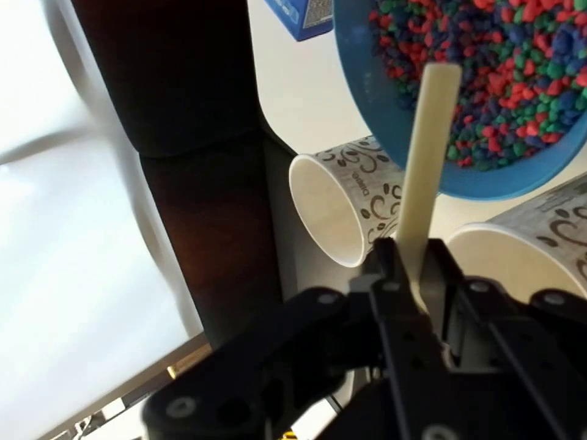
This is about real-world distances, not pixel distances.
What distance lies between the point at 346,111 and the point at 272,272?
1138mm

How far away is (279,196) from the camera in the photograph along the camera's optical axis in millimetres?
1278

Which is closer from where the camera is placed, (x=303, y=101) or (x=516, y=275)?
(x=516, y=275)

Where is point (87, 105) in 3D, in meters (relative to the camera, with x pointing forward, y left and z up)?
(1.181, 0.520, 0.291)

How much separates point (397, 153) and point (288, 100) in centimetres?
26.2

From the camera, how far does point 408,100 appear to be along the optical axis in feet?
0.984

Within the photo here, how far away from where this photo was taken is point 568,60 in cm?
19.6

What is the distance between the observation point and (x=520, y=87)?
219 millimetres

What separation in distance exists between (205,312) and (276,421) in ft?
4.996

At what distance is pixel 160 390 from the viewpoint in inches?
3.51

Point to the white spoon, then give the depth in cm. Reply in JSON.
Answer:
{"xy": [428, 144], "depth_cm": 14.3}

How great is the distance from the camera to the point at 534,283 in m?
0.202

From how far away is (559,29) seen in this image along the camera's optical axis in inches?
7.70

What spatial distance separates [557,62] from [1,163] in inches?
52.70

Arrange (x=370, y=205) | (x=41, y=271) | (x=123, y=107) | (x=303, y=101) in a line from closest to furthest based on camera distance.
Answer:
1. (x=370, y=205)
2. (x=303, y=101)
3. (x=123, y=107)
4. (x=41, y=271)

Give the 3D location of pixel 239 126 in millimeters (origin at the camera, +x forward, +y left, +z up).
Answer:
(1167, 137, 241)

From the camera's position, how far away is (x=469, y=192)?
255mm

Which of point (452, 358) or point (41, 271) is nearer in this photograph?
point (452, 358)
